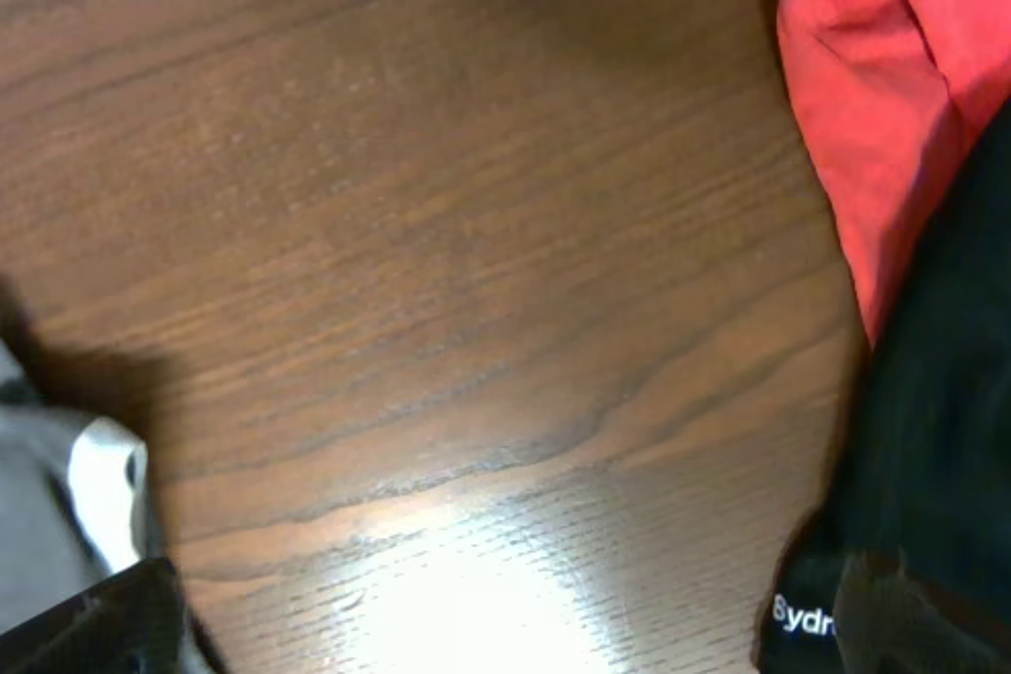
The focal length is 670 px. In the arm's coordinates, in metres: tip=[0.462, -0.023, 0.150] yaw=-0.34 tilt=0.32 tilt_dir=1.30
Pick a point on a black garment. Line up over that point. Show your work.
Black garment: pixel (983, 490)
Spot straight below the gripper: (516, 415)
Gap right in the image ≈ 0.170 m
Gap up in the image ≈ -0.024 m
Image right, in the arm's axes = (cos(yaw), sin(yaw)) = (cos(-0.34), sin(-0.34)) = (0.943, -0.333)
Image up, in the arm's axes = (-sin(yaw), cos(yaw)) = (0.333, 0.943)
Move = gap right × image right + gap up × image up = 0.170 × (0.943, -0.333) + (-0.024) × (0.333, 0.943) = (0.152, -0.079) m
Target = tip + move = (0.462, -0.023) + (0.152, -0.079) = (0.614, -0.102) m
Length of the move = √(0.152² + (-0.079)²) = 0.171 m
Lined up to begin with (within 0.02 m)? 0.171 ≥ 0.02, so no
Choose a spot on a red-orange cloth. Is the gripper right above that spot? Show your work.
Red-orange cloth: pixel (905, 68)
Spot straight below the gripper: (516, 415)
Gap right in the image ≈ 0.133 m
Gap up in the image ≈ 0.124 m
Image right, in the arm's axes = (cos(yaw), sin(yaw)) = (cos(-0.34), sin(-0.34)) = (0.943, -0.333)
Image up, in the arm's axes = (-sin(yaw), cos(yaw)) = (0.333, 0.943)
Move = gap right × image right + gap up × image up = 0.133 × (0.943, -0.333) + 0.124 × (0.333, 0.943) = (0.167, 0.073) m
Target = tip + move = (0.462, -0.023) + (0.167, 0.073) = (0.629, 0.050) m
Length of the move = √(0.167² + 0.073²) = 0.182 m
Lined up (within 0.02 m)? 0.182 ≥ 0.02, so no
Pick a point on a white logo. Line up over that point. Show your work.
White logo: pixel (812, 619)
Spot straight below the gripper: (516, 415)
Gap right in the image ≈ 0.113 m
Gap up in the image ≈ -0.077 m
Image right, in the arm's axes = (cos(yaw), sin(yaw)) = (cos(-0.34), sin(-0.34)) = (0.943, -0.333)
Image up, in the arm's axes = (-sin(yaw), cos(yaw)) = (0.333, 0.943)
Move = gap right × image right + gap up × image up = 0.113 × (0.943, -0.333) + (-0.077) × (0.333, 0.943) = (0.081, -0.110) m
Target = tip + move = (0.462, -0.023) + (0.081, -0.110) = (0.543, -0.133) m
Length of the move = √(0.081² + (-0.110)²) = 0.137 m
Lined up to begin with (within 0.02 m)? 0.137 ≥ 0.02, so no
